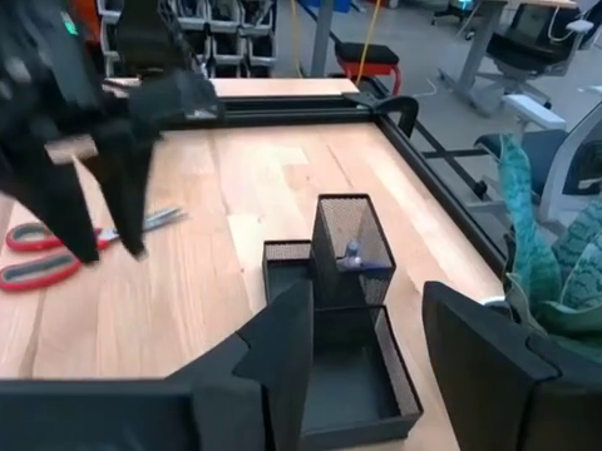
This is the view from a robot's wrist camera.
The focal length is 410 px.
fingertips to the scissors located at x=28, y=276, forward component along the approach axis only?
0.255 meters
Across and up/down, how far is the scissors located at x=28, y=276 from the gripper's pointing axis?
0.305 meters to the left, then 0.128 meters down
